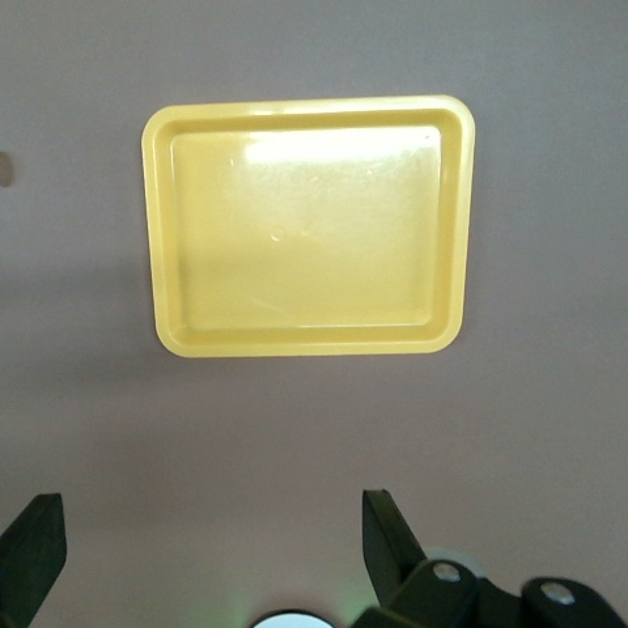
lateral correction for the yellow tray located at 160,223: Left.
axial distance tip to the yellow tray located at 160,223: 0.39 meters.
